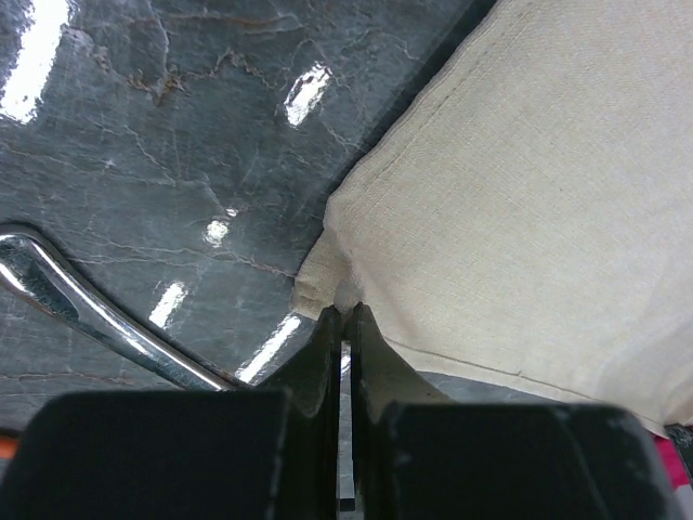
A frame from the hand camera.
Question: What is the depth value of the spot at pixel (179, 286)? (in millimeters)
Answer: roughly 152mm

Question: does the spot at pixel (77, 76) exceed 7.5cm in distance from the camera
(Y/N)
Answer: Y

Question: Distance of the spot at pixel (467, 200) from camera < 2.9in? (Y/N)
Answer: N

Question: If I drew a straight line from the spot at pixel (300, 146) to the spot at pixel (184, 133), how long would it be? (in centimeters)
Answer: roughly 3.4cm

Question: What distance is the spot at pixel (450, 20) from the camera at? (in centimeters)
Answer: roughly 12.0cm

